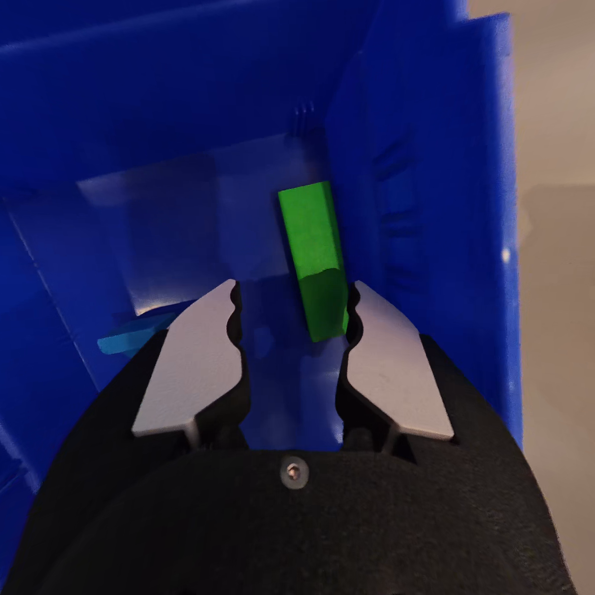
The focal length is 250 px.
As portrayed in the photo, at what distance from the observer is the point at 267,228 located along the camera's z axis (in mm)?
153

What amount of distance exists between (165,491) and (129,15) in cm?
11.3

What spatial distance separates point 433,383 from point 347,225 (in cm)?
9.9

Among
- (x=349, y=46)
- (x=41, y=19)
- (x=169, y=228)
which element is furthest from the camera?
(x=169, y=228)

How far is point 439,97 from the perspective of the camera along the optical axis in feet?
0.219

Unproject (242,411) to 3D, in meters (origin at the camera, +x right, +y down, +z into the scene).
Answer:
(-0.016, 0.034, 0.075)

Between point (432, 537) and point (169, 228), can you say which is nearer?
point (432, 537)

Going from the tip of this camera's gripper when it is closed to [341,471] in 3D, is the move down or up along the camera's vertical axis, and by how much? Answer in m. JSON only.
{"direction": "down", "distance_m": 0.042}

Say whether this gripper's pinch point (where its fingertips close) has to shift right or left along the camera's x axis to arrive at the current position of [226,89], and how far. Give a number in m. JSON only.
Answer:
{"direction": "left", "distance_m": 0.027}

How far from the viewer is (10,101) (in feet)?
0.265

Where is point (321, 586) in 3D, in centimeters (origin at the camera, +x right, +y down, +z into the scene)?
(0.4, 4.3, 3.7)

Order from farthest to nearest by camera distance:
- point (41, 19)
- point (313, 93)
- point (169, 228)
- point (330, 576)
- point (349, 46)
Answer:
point (169, 228), point (313, 93), point (349, 46), point (41, 19), point (330, 576)

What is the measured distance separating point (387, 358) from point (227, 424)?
0.173 ft

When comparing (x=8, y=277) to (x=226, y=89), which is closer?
(x=226, y=89)

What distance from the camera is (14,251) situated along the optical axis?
13.8 cm

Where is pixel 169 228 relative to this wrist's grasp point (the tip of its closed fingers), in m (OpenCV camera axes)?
(-0.075, -0.033, 0.004)

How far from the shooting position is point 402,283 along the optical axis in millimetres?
108

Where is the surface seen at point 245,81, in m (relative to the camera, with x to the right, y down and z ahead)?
(-0.020, -0.084, 0.097)

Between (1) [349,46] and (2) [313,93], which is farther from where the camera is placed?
(2) [313,93]

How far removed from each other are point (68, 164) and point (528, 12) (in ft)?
0.849

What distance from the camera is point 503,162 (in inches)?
2.25

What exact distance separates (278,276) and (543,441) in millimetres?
263

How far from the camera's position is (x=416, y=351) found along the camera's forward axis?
3.31 inches

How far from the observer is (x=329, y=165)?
14.7 cm

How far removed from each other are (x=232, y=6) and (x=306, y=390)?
18.7 centimetres

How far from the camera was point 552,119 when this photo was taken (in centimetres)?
15.3

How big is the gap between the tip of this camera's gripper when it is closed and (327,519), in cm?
11.1
